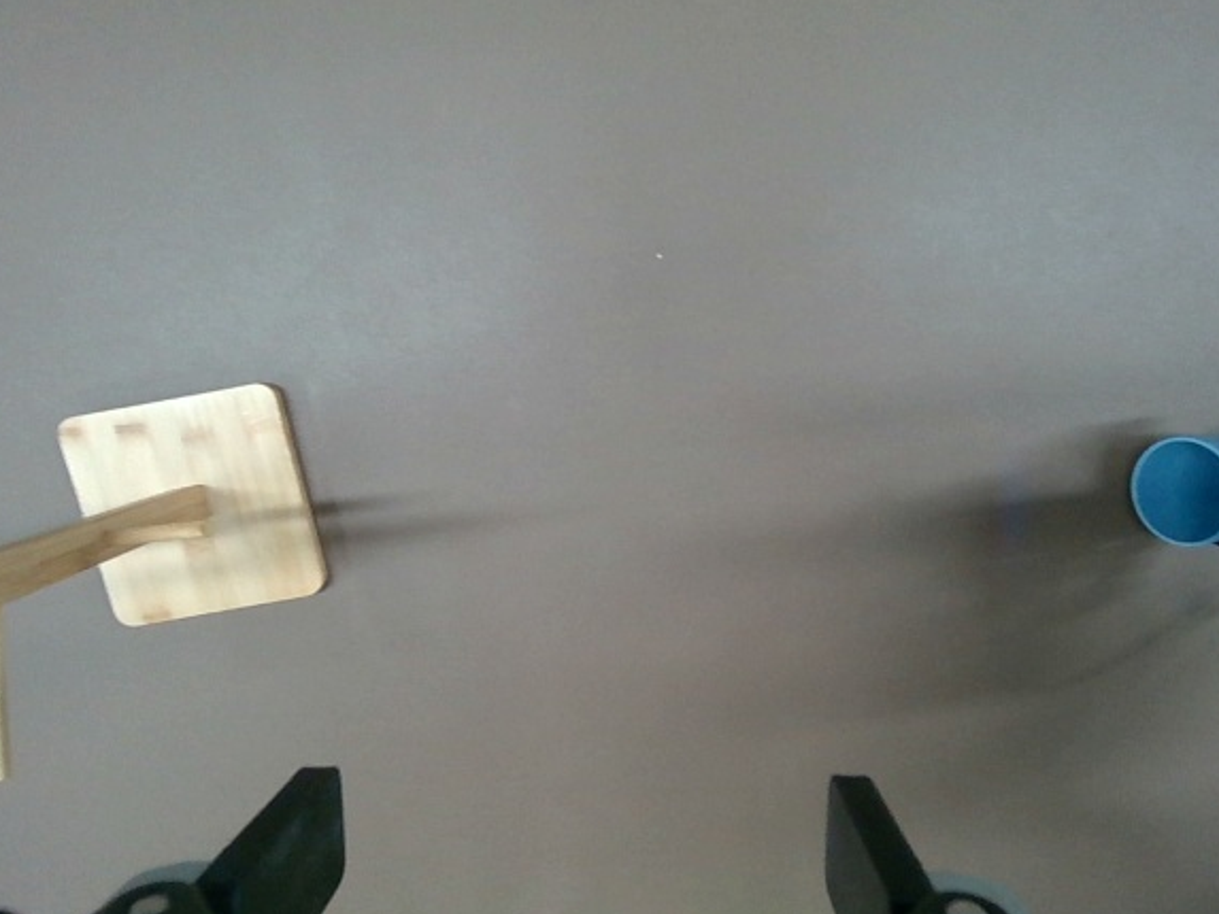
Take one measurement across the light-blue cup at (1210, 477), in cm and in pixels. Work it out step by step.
Actual size ≈ 7.2 cm
Edge pixels: (1210, 436), (1210, 543)
Size in pixels = 543 - 436 = 107 px
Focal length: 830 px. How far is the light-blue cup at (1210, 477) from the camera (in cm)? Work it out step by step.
Depth = focal length · actual size / size in pixels = 830 · 7.2 / 107 = 55.9 cm
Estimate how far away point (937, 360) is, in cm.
60.8
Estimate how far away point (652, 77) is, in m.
0.564
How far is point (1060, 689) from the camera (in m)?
0.663
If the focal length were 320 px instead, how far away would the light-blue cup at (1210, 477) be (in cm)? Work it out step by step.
Depth = focal length · actual size / size in pixels = 320 · 7.2 / 107 = 21.5 cm
